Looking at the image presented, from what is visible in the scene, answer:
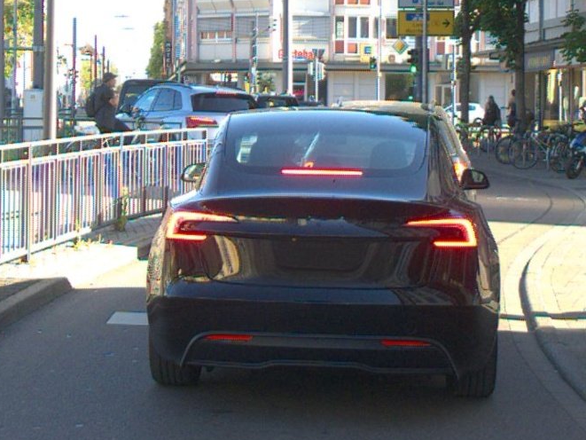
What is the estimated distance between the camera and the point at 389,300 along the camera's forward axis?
22.5 ft

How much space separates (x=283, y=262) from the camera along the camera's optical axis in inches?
272

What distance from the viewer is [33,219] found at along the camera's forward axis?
11.6 metres

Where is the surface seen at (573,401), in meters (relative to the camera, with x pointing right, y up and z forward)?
(1.46, -0.90, 7.66)

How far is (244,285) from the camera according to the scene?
6963 millimetres

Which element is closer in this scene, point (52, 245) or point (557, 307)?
point (557, 307)

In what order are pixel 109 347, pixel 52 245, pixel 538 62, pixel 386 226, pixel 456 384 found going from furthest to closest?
pixel 538 62, pixel 52 245, pixel 109 347, pixel 456 384, pixel 386 226

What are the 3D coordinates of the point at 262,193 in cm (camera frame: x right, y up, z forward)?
(-15, 12, 699)

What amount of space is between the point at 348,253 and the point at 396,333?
42 centimetres

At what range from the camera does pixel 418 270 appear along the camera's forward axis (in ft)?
22.8

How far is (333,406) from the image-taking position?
713 centimetres

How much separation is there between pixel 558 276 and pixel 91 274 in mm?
4029

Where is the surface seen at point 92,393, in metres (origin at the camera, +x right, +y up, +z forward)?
(-1.02, -0.84, 7.34)

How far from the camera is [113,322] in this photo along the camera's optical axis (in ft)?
31.6

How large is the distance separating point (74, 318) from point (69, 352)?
1.29 metres

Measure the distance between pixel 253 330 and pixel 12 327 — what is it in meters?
2.81

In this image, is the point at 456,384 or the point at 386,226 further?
the point at 456,384

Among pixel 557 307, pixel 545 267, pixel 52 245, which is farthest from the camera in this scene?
pixel 545 267

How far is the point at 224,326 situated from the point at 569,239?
9.30 metres

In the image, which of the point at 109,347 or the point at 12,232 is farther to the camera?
the point at 12,232

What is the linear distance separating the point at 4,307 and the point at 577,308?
416cm

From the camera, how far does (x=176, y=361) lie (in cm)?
747

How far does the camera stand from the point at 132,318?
32.7ft
